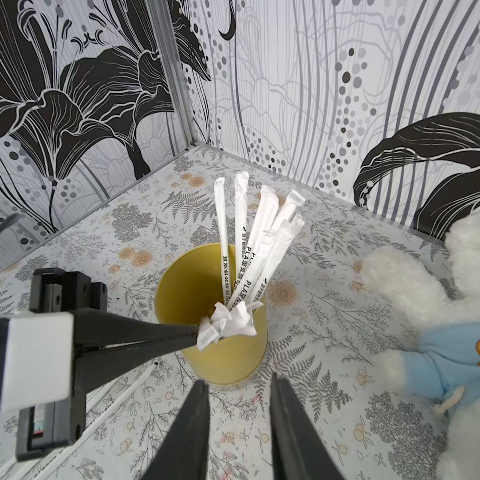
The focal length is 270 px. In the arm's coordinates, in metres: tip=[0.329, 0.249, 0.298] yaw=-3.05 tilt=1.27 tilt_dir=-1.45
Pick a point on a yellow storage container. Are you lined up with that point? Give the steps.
Yellow storage container: at (221, 357)
Spot straight below the gripper: below the image
Offset right in the image ≈ -0.036 m
Offset up in the image ≈ 0.084 m
Image right, in the arm's axes = (cos(yaw), sin(yaw)) = (cos(-3.05), sin(-3.05)) = (-0.996, -0.091)
Image up, in the arm's axes = (-sin(yaw), cos(yaw)) = (0.091, -0.996)
Move = offset right * image right + offset up * image up = -0.036 * (-0.996, -0.091) + 0.084 * (0.091, -0.996) = (0.043, -0.080) m
Target = tip + move = (0.329, 0.249) + (0.043, -0.080) = (0.372, 0.169) m
Distance to move = sqrt(0.043^2 + (-0.080)^2) = 0.091 m
Lined up (within 0.02 m)? 0.091 >= 0.02, so no
